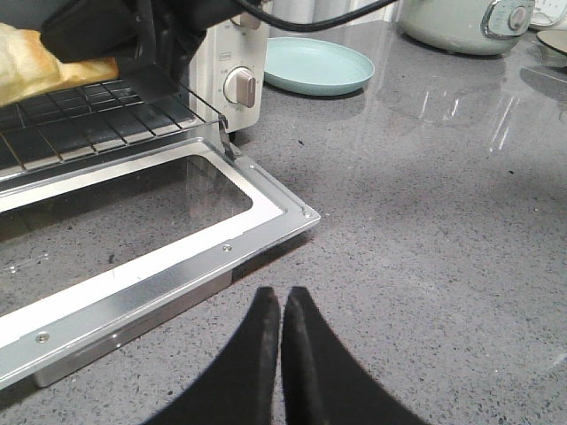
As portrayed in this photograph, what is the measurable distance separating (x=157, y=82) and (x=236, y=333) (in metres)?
0.159

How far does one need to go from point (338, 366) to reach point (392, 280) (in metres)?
0.281

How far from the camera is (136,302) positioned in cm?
26.2

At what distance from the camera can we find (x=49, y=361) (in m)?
0.229

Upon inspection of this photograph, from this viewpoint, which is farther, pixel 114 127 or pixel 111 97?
pixel 111 97

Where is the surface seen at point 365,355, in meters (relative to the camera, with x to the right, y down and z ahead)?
(0.053, 0.105, 0.287)

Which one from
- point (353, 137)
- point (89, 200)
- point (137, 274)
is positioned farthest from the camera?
point (353, 137)

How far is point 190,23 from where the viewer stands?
235 millimetres

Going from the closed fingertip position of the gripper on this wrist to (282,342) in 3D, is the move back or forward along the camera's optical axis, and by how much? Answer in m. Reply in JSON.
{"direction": "back", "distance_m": 0.020}

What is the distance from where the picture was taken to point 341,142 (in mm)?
515

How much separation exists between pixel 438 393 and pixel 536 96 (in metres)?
0.583

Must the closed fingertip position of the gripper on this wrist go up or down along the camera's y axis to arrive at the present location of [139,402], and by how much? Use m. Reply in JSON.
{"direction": "down", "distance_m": 0.084}

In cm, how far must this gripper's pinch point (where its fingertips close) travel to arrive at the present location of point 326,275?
22.9

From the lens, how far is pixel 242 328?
0.089 m

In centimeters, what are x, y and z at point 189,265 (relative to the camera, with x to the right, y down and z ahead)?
(-6.3, 4.6, 28.9)

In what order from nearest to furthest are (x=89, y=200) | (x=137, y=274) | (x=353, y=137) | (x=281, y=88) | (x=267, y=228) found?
1. (x=137, y=274)
2. (x=267, y=228)
3. (x=89, y=200)
4. (x=353, y=137)
5. (x=281, y=88)

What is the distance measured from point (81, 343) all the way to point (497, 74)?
75.5 cm

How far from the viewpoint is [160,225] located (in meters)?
0.365

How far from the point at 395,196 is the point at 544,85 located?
47.5cm

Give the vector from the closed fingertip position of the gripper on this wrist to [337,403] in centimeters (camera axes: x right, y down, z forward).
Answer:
(0.8, -0.2, -5.1)

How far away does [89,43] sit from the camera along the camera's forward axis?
25.6 centimetres

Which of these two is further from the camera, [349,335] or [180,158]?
[180,158]

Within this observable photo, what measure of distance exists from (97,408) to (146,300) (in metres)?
0.061

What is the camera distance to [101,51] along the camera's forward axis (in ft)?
0.854

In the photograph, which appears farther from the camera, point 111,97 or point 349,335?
point 111,97

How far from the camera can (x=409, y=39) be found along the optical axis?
87.9 cm

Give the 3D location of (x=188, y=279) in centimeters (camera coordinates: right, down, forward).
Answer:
(-6.1, 5.4, 27.8)
